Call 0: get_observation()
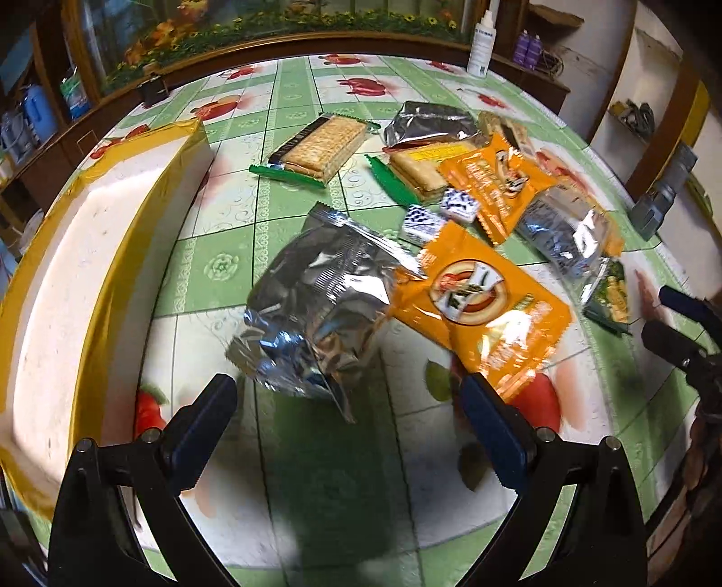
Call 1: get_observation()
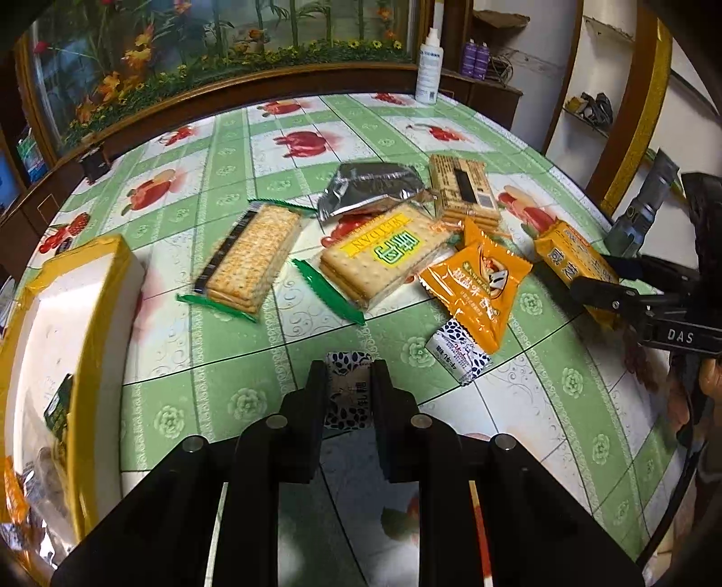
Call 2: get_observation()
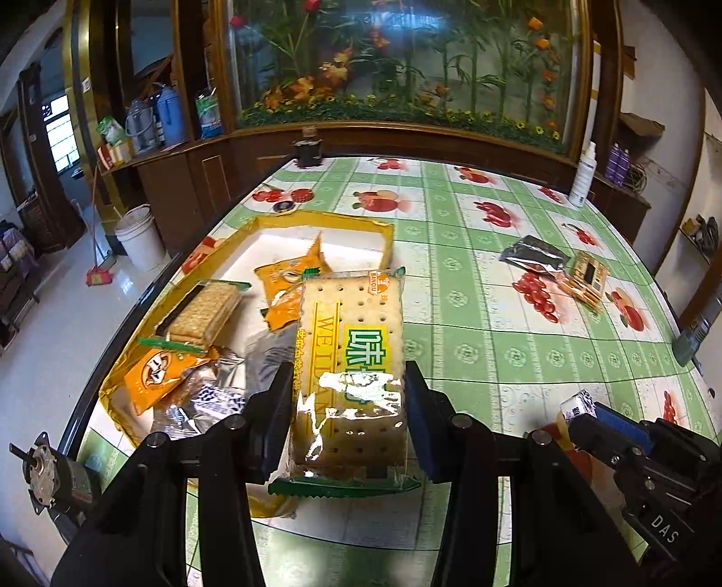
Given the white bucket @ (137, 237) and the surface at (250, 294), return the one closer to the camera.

The surface at (250, 294).

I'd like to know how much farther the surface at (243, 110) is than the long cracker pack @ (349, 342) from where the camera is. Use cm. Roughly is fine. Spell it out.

One hundred three centimetres.

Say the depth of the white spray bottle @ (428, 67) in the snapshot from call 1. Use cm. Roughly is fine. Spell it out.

Thirty-nine centimetres.

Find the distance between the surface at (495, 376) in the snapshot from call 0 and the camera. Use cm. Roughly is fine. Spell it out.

Eleven centimetres.

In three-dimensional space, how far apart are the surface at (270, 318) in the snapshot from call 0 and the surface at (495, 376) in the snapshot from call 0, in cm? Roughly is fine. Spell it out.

Ten centimetres.

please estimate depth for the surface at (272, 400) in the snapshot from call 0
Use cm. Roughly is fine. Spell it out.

Twelve centimetres.

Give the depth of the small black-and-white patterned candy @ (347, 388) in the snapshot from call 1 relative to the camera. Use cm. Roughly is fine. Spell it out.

Twelve centimetres.

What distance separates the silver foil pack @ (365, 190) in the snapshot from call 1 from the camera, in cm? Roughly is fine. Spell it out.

Twenty-one centimetres.

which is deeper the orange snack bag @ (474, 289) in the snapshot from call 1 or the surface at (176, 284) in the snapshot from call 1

The surface at (176, 284) in the snapshot from call 1.

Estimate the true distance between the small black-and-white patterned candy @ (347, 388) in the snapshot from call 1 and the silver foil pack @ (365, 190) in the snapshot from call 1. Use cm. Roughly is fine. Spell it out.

Fifteen centimetres.

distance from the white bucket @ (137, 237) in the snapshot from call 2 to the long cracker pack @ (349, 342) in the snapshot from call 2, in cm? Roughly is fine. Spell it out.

One hundred ninety-one centimetres.

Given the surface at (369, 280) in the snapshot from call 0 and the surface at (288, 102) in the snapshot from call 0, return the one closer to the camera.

The surface at (369, 280) in the snapshot from call 0.

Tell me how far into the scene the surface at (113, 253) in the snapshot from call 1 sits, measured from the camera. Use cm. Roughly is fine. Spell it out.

Fifteen centimetres.

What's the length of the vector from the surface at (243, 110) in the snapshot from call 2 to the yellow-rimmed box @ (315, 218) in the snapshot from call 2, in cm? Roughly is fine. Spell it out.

One hundred thirty centimetres.

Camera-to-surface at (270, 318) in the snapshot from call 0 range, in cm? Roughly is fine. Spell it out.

Eleven centimetres.

